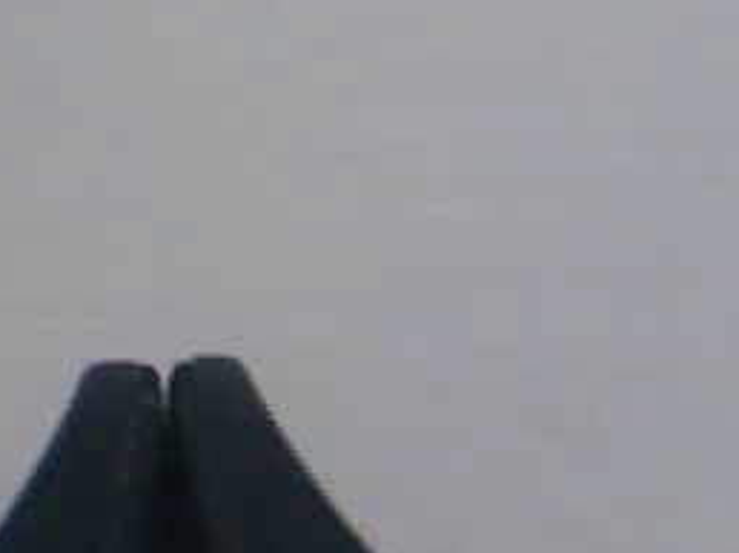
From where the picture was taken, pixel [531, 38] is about 0.521 metres away.
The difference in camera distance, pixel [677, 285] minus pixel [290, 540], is 0.332 metres.
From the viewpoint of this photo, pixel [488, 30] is 0.525 metres away.
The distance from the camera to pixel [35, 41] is 0.501 metres.
